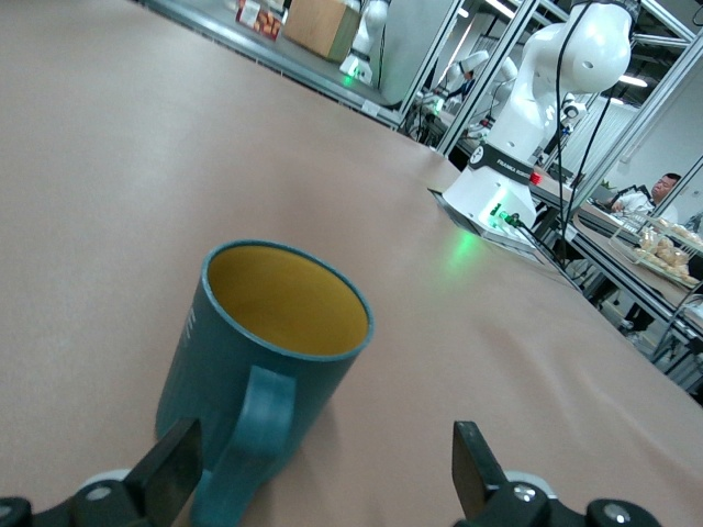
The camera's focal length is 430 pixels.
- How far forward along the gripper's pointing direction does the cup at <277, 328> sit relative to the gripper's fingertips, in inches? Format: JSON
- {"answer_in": 2.8}
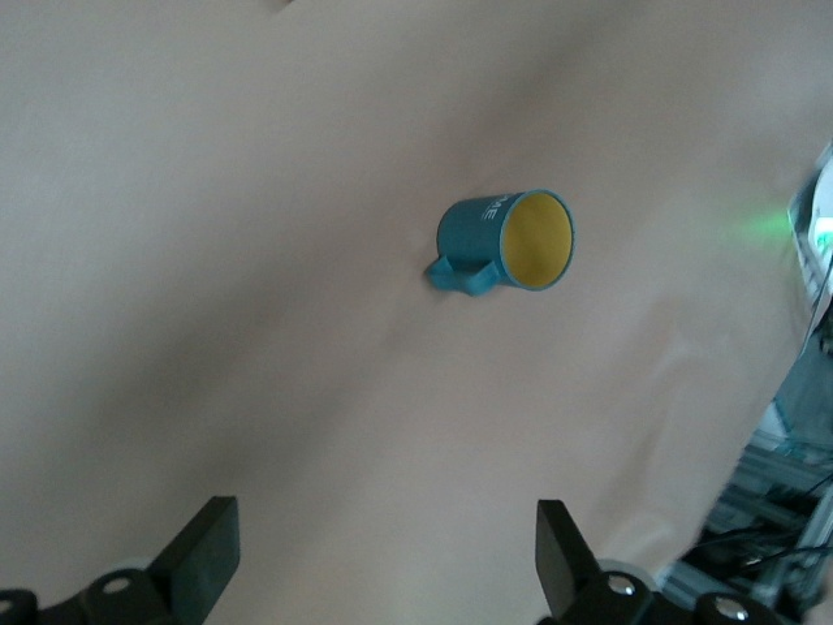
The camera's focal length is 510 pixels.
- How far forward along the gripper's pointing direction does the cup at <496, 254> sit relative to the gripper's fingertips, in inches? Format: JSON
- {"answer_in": 9.4}
